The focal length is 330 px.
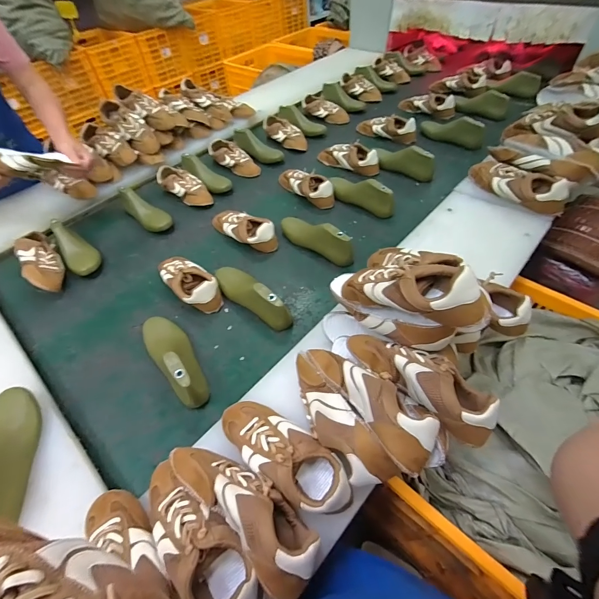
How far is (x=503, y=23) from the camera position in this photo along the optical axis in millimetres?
1348

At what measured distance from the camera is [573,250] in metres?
0.88

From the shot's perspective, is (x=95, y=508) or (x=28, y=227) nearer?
(x=95, y=508)

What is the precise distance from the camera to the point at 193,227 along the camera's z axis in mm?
953

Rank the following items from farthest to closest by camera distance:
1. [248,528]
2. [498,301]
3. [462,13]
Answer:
[462,13]
[498,301]
[248,528]

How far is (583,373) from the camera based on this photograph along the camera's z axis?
0.70m

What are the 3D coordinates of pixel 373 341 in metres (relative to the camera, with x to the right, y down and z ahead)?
(0.111, 0.064, 0.490)

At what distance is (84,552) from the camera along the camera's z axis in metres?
0.24

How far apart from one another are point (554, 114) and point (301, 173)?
2.273 feet

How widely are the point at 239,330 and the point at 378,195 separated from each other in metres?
0.52

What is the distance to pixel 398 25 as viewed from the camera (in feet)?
5.21

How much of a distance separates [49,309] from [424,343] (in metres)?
0.83

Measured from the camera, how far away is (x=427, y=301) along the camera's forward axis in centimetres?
40.5

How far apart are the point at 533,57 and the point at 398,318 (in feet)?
6.18

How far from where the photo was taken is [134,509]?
0.44 m

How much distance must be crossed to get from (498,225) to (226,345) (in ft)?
2.28

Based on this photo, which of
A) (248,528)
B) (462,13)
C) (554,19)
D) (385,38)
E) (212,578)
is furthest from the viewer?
(385,38)

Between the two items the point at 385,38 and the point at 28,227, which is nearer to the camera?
the point at 28,227

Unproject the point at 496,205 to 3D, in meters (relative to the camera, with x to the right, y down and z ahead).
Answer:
(0.484, -0.232, 0.799)

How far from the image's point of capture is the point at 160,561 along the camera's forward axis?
0.39 m

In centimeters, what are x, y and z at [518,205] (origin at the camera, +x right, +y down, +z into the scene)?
(54.2, -23.2, 80.4)

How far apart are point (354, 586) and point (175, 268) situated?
664 millimetres

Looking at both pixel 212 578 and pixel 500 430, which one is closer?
pixel 212 578
